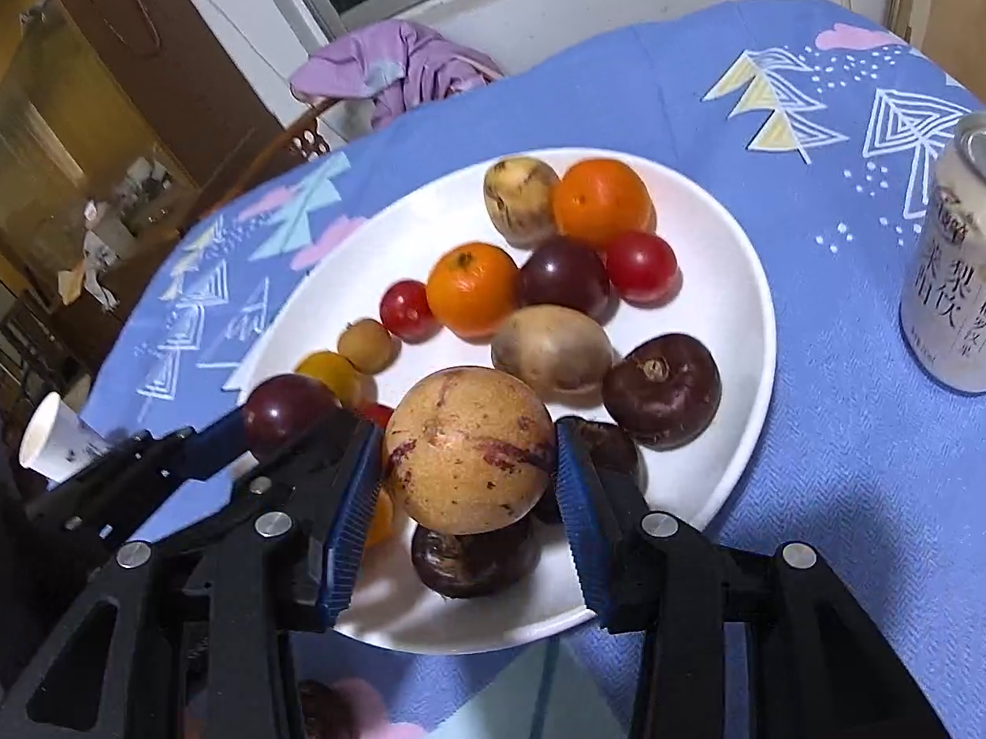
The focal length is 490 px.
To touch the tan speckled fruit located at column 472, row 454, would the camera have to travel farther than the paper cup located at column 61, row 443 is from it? no
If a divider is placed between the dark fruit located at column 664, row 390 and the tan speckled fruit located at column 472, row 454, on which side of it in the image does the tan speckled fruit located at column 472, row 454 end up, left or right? left
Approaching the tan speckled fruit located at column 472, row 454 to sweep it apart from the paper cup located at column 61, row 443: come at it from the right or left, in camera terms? left
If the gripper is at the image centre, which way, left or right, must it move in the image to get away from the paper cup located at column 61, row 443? right
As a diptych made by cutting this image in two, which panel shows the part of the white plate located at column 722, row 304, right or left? right
